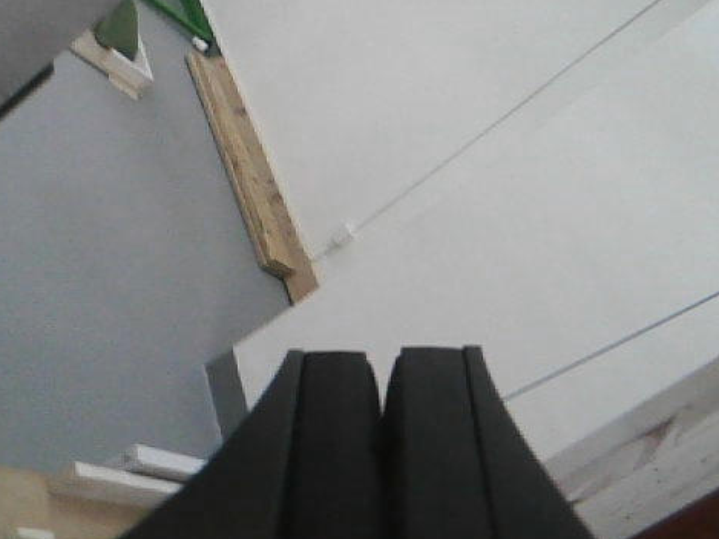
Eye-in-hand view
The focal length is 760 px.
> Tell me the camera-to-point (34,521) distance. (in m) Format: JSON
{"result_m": 1.61}
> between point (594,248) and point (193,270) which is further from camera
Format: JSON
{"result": "point (193,270)"}
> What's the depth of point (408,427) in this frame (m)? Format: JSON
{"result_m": 0.09}
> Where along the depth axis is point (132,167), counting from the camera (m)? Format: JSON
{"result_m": 2.55}
